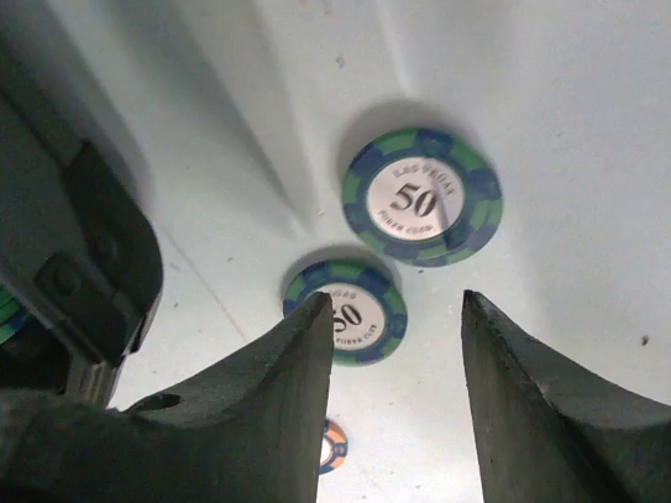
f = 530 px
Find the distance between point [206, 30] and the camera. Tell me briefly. Depth: 0.126 metres.
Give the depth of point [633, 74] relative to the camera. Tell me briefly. Close to 0.122 metres.
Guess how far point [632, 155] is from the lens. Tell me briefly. Somewhere near 0.135 metres.
